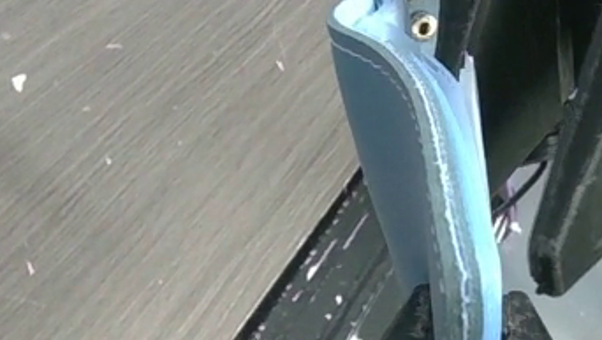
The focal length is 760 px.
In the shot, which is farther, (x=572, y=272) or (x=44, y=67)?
(x=44, y=67)

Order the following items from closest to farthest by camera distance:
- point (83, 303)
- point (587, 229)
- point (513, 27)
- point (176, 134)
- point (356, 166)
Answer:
1. point (587, 229)
2. point (513, 27)
3. point (83, 303)
4. point (176, 134)
5. point (356, 166)

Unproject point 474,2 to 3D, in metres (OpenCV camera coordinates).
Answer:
(0.034, -0.033, 0.148)

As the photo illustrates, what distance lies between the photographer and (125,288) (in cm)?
46.7

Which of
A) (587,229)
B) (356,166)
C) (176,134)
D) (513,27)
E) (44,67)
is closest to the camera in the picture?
(587,229)

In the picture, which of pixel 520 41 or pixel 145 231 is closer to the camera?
pixel 520 41

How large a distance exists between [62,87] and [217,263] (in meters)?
0.137

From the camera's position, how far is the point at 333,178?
0.585 metres

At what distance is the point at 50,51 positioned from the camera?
0.489 m

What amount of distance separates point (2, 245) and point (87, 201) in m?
0.051

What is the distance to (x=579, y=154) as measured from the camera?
128mm

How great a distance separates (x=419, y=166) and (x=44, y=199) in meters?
0.367

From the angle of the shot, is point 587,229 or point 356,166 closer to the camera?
point 587,229

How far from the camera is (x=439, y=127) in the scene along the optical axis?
0.405 feet

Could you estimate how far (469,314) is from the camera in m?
0.108

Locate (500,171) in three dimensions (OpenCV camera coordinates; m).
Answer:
(0.043, 0.000, 0.162)

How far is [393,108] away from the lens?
12.9 cm

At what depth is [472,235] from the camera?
0.383ft

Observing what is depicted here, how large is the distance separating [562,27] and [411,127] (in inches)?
2.74

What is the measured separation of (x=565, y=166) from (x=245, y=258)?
15.86 inches

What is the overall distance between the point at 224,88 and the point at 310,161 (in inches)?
3.15

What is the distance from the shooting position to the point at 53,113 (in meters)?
0.477

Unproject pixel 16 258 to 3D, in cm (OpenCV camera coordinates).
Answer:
(-14.5, 4.7, 43.9)
